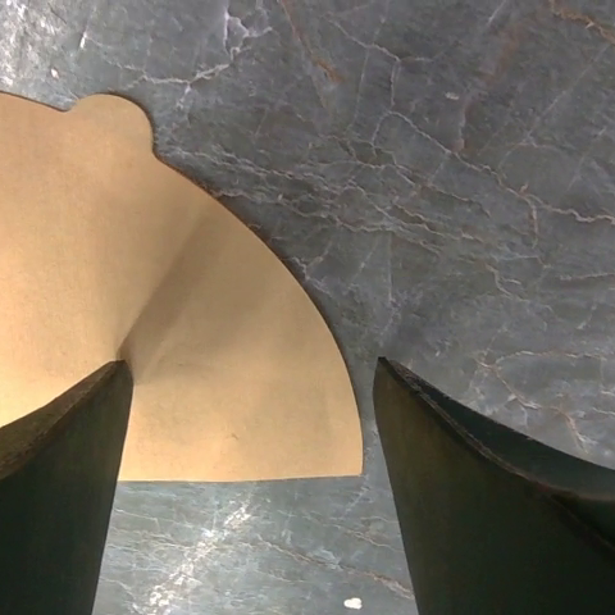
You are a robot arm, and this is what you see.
| gripper tip distance to the brown paper filter seen at [103, 295] | 44 millimeters |
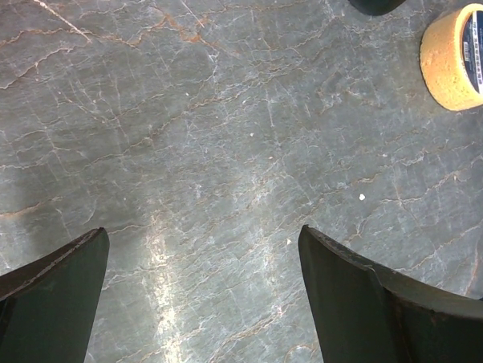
| gripper tip distance to the yellow tape roll seen at [463, 59] | 367 millimeters |
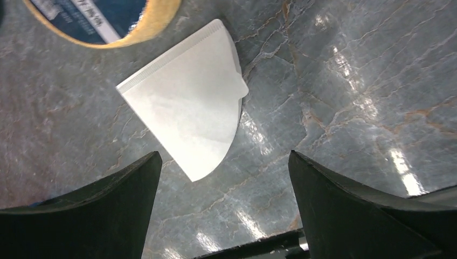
| gripper tip distance to the white paper coffee filter seen at [188, 121] | 73 millimeters |
